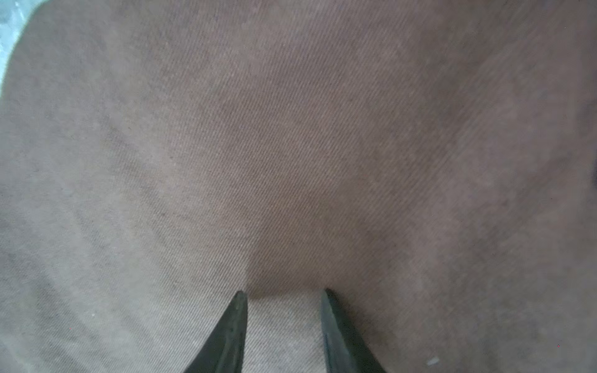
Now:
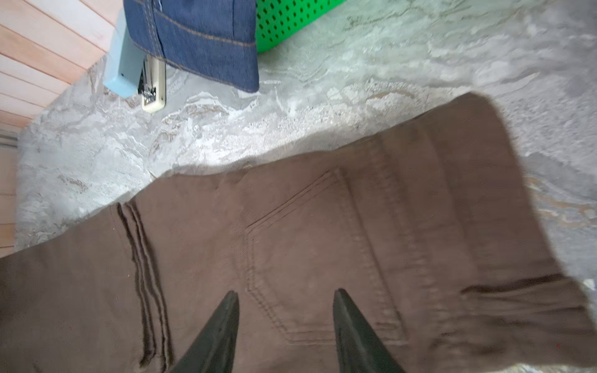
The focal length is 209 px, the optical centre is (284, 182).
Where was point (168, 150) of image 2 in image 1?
out of view
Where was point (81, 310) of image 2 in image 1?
out of view
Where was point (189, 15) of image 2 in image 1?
out of view
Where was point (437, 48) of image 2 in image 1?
out of view
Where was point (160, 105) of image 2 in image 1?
out of view
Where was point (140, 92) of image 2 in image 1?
out of view
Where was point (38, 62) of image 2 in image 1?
out of view
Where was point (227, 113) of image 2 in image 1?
out of view
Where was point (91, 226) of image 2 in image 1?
out of view
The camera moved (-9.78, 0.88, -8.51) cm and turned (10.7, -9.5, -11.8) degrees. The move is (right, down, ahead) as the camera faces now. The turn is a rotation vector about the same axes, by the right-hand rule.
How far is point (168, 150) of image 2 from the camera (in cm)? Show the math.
Match in image 1: out of view, so can't triangulate
Estimated depth ~ 30.7 cm
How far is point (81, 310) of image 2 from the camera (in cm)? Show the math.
Match in image 1: out of view, so can't triangulate
Estimated depth ~ 32.5 cm
